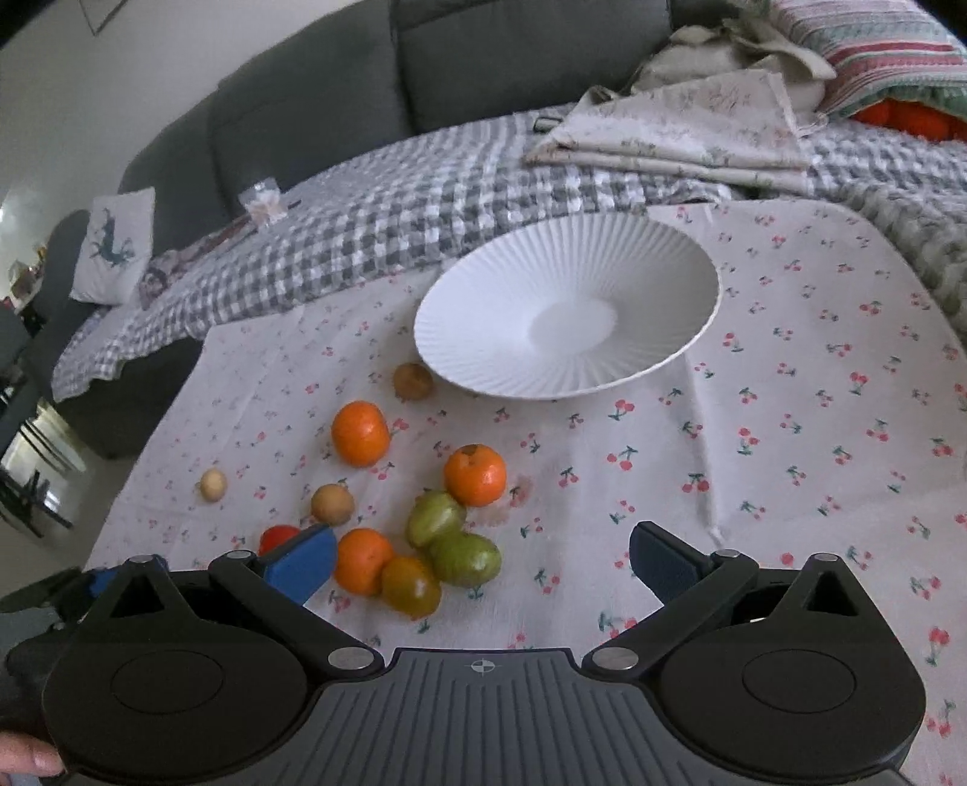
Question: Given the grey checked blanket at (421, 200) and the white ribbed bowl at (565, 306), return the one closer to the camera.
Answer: The white ribbed bowl

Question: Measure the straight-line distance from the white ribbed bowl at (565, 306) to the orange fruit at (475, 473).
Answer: 16.6 cm

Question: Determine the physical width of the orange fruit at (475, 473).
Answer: 3.3 cm

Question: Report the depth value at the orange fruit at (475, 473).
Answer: 23.7 cm

